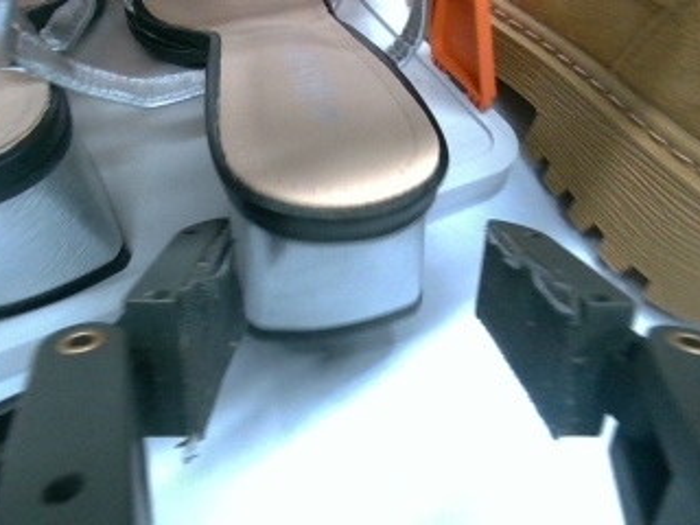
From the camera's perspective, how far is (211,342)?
0.08 metres

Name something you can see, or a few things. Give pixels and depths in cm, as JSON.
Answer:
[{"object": "small white rack", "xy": [475, 154], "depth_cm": 18.1}, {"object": "boot", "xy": [652, 206], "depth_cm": 14.4}]

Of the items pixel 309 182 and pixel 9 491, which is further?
pixel 309 182

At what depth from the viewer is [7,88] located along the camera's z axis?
0.11 metres

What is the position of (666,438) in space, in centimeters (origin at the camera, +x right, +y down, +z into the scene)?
(4.1, 2.3, 6.3)

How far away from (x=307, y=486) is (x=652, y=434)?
0.266 ft

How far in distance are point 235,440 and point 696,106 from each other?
15.3cm

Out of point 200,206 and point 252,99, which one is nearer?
point 252,99

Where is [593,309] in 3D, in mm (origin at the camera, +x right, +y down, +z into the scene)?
(39, 8, 78)

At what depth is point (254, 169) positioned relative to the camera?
0.10 meters

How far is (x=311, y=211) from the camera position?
9.2cm

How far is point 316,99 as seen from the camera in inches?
4.40

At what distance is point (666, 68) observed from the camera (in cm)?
13.5

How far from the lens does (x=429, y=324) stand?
0.15 meters

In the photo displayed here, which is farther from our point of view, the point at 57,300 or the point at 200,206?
the point at 200,206

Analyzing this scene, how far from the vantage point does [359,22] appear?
0.23 meters

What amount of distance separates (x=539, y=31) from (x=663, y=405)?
153mm

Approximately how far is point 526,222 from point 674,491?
0.418 feet
